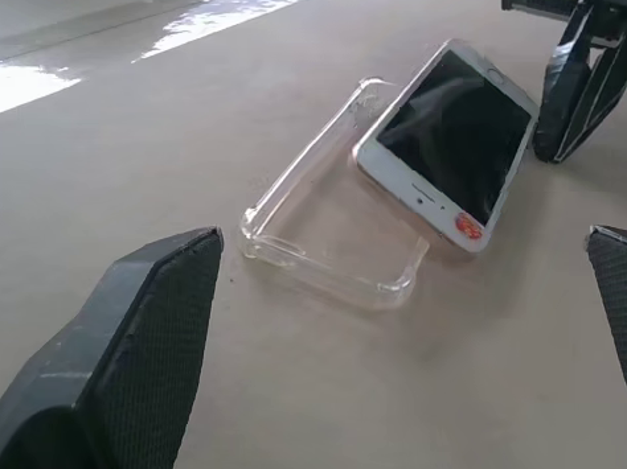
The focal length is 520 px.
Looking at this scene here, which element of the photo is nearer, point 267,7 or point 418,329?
point 418,329

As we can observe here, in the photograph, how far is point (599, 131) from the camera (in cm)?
23.2

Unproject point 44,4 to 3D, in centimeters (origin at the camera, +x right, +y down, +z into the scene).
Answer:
(-13.8, -11.9, 27.3)

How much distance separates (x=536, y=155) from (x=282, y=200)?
0.370 feet

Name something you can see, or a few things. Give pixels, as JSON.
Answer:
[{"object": "clear plastic phone case", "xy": [328, 219]}]

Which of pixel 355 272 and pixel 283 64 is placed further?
pixel 283 64

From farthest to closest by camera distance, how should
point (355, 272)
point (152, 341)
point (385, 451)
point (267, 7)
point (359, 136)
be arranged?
point (267, 7)
point (359, 136)
point (355, 272)
point (385, 451)
point (152, 341)

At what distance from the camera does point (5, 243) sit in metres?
0.157

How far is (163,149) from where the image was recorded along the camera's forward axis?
194 mm

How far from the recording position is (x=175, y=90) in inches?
8.83

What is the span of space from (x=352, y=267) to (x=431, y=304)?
2.7 cm

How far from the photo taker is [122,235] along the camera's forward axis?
0.538 ft

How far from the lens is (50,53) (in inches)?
9.35

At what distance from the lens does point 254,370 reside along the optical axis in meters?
0.136

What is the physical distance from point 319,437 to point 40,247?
0.098 metres

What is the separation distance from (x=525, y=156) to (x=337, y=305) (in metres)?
0.117

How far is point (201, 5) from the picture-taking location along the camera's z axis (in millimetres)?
289

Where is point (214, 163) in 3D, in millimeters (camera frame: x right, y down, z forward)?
(-35, -26, 191)
